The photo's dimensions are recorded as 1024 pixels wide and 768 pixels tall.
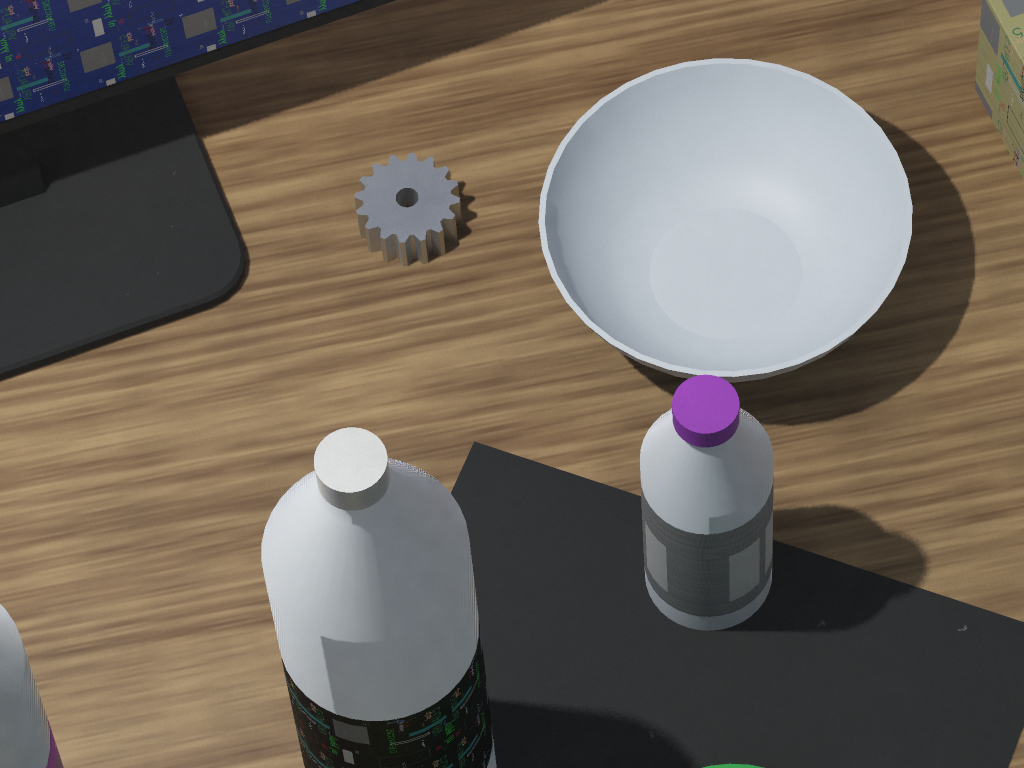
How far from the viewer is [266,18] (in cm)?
213.2

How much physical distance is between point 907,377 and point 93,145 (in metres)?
0.43

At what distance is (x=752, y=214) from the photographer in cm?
218.7

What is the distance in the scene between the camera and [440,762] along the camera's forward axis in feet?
6.39

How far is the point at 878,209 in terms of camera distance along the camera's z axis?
2149mm

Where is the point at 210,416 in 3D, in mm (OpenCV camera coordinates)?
(-148, 16, 2150)

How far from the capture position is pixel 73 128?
2.22m

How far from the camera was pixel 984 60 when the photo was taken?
218.7 cm

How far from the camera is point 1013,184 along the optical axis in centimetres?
219.4

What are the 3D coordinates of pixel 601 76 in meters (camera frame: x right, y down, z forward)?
(0.046, -0.157, 2.237)

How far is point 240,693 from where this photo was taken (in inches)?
81.71

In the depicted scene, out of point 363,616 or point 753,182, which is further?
point 753,182

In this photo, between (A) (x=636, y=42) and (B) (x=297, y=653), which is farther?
(A) (x=636, y=42)

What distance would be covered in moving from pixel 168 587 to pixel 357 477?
351mm

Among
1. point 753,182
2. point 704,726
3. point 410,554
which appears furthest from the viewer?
point 753,182

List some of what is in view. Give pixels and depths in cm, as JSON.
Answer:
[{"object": "bottle", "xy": [707, 507], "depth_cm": 197.5}]

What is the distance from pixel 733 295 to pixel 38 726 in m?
0.47

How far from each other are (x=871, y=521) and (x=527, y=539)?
16.5 centimetres
